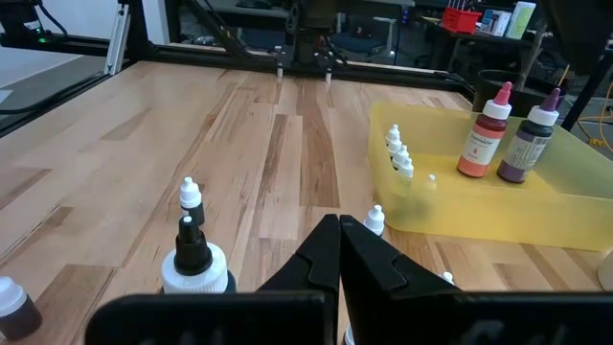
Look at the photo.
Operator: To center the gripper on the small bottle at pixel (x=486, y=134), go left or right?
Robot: Right.
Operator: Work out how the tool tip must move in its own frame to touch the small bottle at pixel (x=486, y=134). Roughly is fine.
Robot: 20 centimeters right, 3 centimeters down and 27 centimeters forward.
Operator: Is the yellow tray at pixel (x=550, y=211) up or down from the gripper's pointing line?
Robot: Down.
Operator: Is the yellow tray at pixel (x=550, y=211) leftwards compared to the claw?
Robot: No.
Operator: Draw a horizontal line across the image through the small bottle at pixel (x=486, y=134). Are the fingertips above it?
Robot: No.
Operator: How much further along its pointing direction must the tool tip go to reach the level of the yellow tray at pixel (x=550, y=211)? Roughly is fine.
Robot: Roughly 16 centimeters.
